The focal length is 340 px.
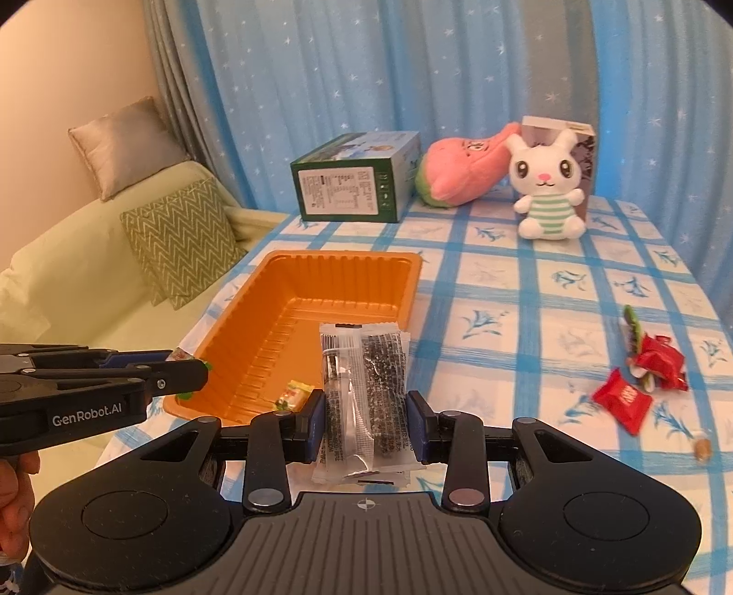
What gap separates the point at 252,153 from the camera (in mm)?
1228

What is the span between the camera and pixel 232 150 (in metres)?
1.27

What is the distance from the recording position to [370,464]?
12.7 cm

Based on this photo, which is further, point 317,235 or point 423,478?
point 317,235

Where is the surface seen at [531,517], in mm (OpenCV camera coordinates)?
(30, 36, 48)

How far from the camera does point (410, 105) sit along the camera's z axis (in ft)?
2.66

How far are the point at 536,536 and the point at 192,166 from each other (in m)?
1.59

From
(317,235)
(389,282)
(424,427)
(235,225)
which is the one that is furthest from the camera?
(235,225)

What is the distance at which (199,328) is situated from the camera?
18.22 inches

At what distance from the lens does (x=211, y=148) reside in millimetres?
1260

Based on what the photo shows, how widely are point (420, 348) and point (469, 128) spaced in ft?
2.23

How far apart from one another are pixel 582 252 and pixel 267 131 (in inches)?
45.11

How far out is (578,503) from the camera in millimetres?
49

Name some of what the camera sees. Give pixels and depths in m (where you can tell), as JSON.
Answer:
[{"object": "clear packet", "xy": [363, 393]}, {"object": "bench", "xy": [526, 293], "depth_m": 0.427}]

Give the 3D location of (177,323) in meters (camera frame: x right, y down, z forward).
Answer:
(-0.651, 0.021, 1.064)

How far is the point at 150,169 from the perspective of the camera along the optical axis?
3.647ft

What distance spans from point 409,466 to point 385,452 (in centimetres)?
1.1

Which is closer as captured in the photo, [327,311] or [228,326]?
[228,326]
